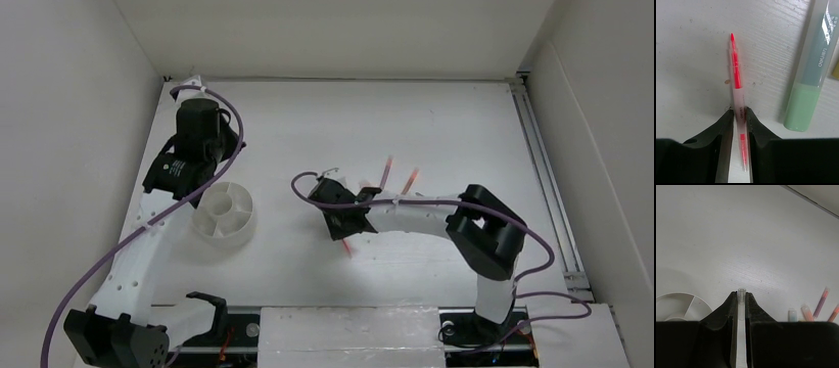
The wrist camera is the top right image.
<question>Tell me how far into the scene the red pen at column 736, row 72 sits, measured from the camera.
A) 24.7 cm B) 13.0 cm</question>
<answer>B)</answer>
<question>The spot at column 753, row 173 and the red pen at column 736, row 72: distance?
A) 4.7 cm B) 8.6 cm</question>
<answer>B)</answer>
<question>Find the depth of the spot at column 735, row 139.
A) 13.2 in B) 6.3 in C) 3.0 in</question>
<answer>B)</answer>
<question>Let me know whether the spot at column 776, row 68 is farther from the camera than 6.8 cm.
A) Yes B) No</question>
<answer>A)</answer>
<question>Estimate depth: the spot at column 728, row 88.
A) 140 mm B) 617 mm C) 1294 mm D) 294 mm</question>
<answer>A)</answer>
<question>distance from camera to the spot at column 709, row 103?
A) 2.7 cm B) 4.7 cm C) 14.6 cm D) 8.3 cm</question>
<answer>C)</answer>
